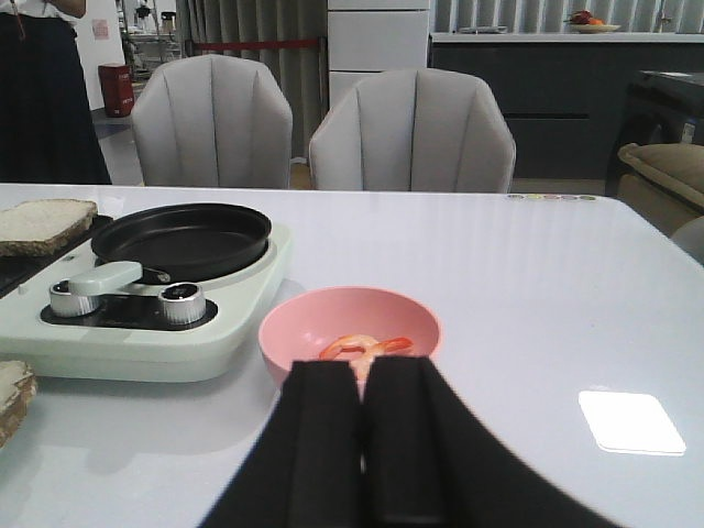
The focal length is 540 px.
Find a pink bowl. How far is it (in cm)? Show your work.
Pixel: (311, 319)
Edges: (259, 345), (431, 311)
Span in the image = √((431 - 259)² + (345 - 311)²) = 175 px
Physical span ≈ 13.3 cm
Depth = focal length · physical span / span in the image = 540 · 13.3 / 175 = 41.0 cm
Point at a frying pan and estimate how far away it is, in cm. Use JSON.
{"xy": [191, 242], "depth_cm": 55.4}
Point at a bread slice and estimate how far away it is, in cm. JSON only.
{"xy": [37, 228], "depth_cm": 55.3}
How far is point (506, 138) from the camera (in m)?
1.199
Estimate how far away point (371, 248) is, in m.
0.687
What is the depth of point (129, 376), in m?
0.391
